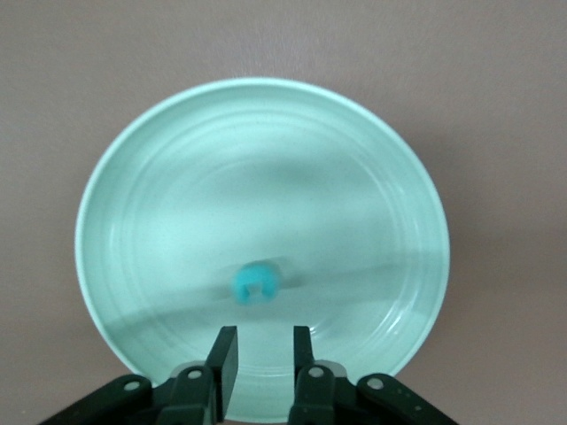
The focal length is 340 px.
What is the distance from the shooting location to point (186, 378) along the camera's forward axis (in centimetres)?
11.5

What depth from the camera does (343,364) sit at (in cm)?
21.1

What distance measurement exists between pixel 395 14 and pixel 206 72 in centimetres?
10.0

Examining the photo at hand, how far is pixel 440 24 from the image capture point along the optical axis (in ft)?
0.57

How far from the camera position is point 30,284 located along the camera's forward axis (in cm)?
20.9

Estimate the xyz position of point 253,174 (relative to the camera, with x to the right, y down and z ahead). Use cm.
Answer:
(-1.8, -2.3, 18.7)

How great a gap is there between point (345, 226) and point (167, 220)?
0.329 feet

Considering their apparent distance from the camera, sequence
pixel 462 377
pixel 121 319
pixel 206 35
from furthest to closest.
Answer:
1. pixel 462 377
2. pixel 121 319
3. pixel 206 35

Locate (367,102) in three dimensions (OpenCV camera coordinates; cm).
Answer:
(4.3, -6.1, 18.3)

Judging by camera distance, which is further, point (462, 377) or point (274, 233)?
point (462, 377)

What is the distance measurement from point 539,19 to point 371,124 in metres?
0.10

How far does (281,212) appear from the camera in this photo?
192 millimetres

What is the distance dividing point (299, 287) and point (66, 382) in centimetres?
17.2

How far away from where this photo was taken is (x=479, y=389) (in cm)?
23.1

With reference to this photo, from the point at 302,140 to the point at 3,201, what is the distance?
0.17 meters

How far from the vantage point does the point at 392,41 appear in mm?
175

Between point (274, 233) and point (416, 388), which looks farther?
point (416, 388)

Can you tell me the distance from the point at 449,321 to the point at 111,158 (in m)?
0.22

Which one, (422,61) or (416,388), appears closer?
(422,61)

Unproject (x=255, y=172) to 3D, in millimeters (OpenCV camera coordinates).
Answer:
(-17, -24, 186)

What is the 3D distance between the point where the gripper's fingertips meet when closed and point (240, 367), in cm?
6.5

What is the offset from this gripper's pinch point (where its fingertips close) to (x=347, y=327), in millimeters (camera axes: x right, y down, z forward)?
(48, 6, 45)

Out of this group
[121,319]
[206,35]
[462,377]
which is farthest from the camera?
[462,377]

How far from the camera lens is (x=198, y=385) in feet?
0.36

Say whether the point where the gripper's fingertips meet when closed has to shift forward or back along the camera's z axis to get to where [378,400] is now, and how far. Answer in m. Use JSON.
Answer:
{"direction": "back", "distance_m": 0.063}

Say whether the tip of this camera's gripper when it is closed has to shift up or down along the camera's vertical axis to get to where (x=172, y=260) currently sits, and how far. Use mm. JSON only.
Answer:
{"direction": "up", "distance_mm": 36}

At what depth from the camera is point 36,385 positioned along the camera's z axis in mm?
228
